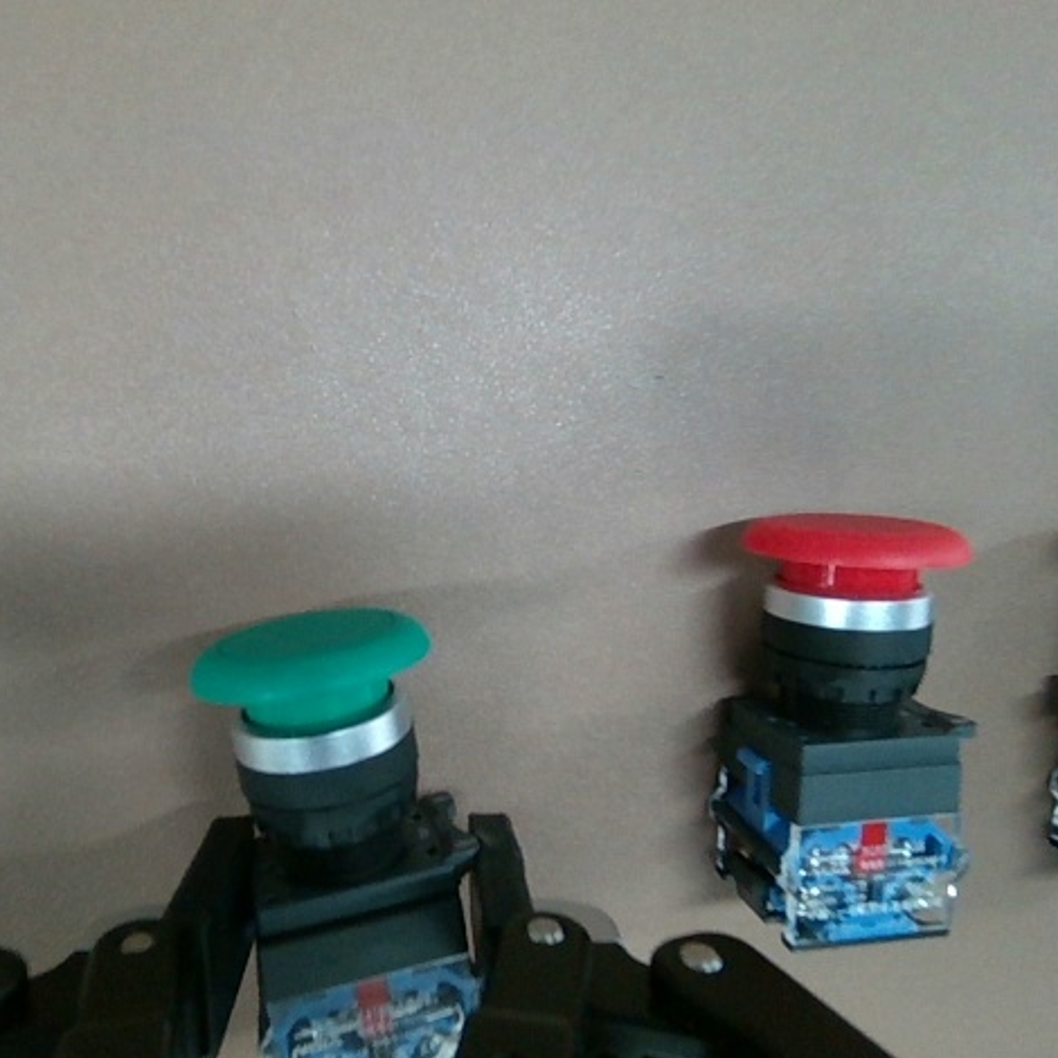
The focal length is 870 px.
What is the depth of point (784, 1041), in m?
0.092
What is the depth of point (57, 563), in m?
0.157
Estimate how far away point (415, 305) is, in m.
0.162
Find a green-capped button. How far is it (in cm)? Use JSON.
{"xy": [309, 674], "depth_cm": 12.8}
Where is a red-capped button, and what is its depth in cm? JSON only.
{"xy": [854, 557], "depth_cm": 14.7}
